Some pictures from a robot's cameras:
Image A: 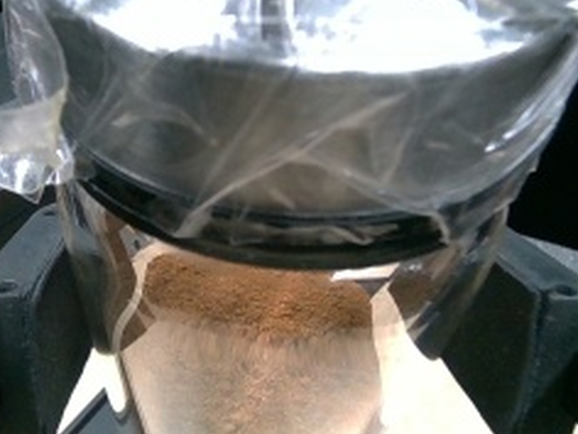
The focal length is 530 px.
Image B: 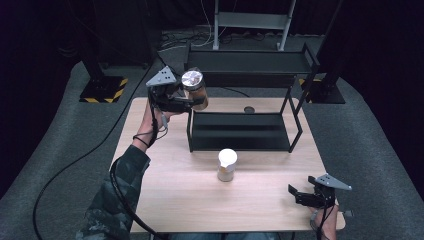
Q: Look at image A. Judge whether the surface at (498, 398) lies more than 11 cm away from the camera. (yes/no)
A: No
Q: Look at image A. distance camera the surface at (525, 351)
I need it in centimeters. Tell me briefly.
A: 8.0 cm or so.
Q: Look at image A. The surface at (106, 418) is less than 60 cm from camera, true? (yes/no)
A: Yes
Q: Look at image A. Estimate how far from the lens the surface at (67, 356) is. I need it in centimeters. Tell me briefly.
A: 7.9 cm, roughly.
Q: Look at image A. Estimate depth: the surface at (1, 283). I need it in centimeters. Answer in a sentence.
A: Its depth is about 6.8 cm.
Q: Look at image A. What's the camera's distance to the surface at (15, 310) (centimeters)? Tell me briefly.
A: About 6.5 cm.
